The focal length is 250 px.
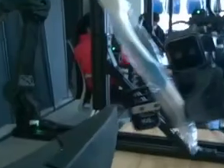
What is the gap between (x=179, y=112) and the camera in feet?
0.707

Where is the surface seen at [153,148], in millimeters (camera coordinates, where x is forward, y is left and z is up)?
(627, -106, -163)

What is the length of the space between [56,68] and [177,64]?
3.346 meters

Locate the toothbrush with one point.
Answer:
[134,47]

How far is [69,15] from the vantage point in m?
3.590

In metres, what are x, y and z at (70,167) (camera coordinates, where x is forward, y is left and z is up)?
(0.063, 0.009, -0.020)

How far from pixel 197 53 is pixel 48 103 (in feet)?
10.986

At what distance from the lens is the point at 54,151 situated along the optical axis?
0.069 metres

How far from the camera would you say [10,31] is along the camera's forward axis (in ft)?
9.721

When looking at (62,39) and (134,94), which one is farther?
(62,39)

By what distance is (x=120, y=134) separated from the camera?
715 millimetres

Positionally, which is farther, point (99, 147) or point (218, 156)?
point (218, 156)

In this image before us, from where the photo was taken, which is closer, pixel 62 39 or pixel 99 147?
pixel 99 147

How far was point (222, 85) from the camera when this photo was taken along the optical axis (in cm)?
24.8

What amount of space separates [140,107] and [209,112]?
9.8cm

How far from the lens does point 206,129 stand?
69.6 cm

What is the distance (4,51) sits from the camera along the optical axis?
114.07 inches

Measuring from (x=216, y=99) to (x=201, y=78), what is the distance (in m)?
0.028
